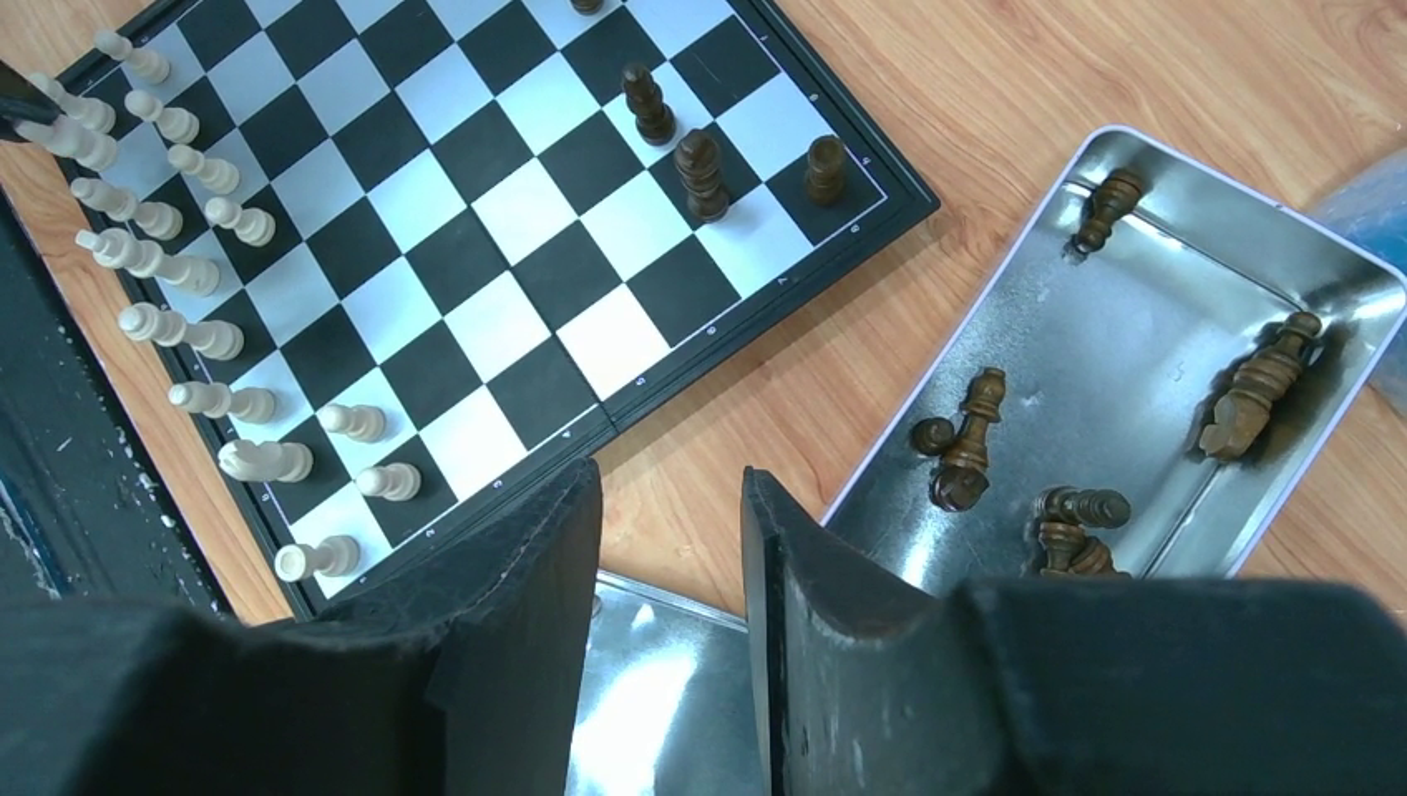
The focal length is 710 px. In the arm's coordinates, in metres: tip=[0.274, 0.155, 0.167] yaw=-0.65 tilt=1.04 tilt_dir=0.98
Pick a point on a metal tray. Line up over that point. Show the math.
Metal tray: pixel (1115, 332)
Going straight down, the gripper lands at: (725, 495)
Offset right in the picture ≈ 0.160 m
Offset up in the picture ≈ 0.064 m
Picture right, in the arm's axes = (cos(yaw), sin(yaw)) = (cos(-0.65), sin(-0.65)) = (0.796, -0.605)
Picture up, in the arm's axes = (-sin(yaw), cos(yaw)) = (0.605, 0.796)
Move = offset right · picture right + offset up · picture up = 0.160 · (0.796, -0.605) + 0.064 · (0.605, 0.796) = (0.166, -0.046) m
New position = tip + move = (0.274, 0.155) + (0.166, -0.046) = (0.440, 0.109) m
Distance to move = √(0.166² + (-0.046)²) = 0.172 m
Already lined up (within 0.02 m)? 0.172 ≥ 0.02, so no
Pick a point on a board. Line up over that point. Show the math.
Board: pixel (490, 289)
Going straight down, the gripper lands at: (725, 495)
Offset right in the picture ≈ -0.098 m
Offset up in the picture ≈ 0.088 m
Picture right, in the arm's axes = (cos(yaw), sin(yaw)) = (cos(-0.65), sin(-0.65)) = (0.796, -0.605)
Picture up, in the arm's axes = (-sin(yaw), cos(yaw)) = (0.605, 0.796)
Move = offset right · picture right + offset up · picture up = -0.098 · (0.796, -0.605) + 0.088 · (0.605, 0.796) = (-0.025, 0.129) m
New position = tip + move = (0.274, 0.155) + (-0.025, 0.129) = (0.249, 0.284) m
Distance to move = √((-0.025)² + 0.129²) = 0.131 m
Already lined up (within 0.02 m)? 0.131 ≥ 0.02, so no
